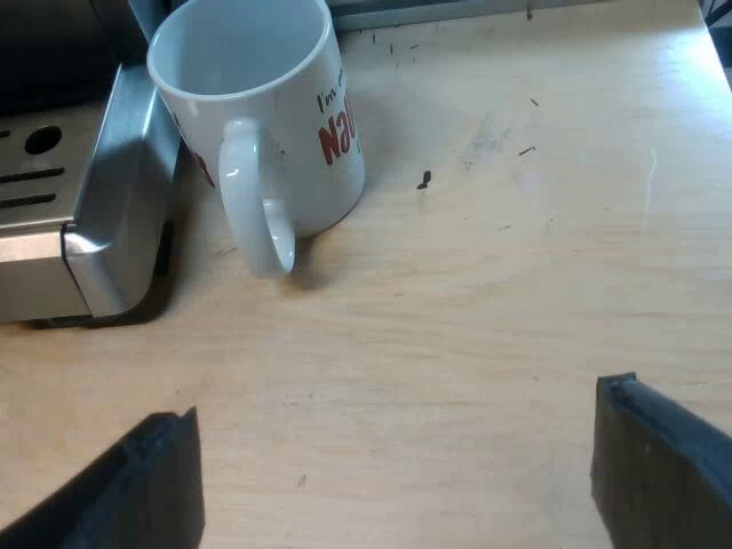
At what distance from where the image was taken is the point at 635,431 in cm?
9.5

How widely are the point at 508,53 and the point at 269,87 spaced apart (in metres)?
0.19

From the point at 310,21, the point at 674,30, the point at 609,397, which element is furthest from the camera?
the point at 674,30

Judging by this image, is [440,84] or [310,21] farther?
[440,84]

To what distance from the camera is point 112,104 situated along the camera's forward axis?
0.35 meters

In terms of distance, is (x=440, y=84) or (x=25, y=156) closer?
(x=25, y=156)

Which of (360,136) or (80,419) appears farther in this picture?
(360,136)

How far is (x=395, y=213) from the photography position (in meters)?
0.36

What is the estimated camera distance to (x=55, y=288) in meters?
0.32

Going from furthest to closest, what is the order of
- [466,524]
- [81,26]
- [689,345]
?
[81,26]
[689,345]
[466,524]

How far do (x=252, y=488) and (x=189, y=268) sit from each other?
0.409 ft

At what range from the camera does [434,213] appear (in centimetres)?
35.4

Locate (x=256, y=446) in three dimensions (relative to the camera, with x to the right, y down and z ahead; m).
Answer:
(-0.051, 0.067, 0.296)

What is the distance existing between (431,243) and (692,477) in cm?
26.5

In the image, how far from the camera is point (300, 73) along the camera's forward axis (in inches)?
11.17

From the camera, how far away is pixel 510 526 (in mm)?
262

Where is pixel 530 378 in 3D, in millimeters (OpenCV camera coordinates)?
(65, 38, 295)

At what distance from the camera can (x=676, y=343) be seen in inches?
11.57

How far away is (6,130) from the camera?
34.8 cm

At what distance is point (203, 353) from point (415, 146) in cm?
15.8

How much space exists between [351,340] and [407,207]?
0.08 metres

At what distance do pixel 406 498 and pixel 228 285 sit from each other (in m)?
0.14

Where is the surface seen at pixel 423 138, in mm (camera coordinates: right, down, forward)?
(26, -82, 384)
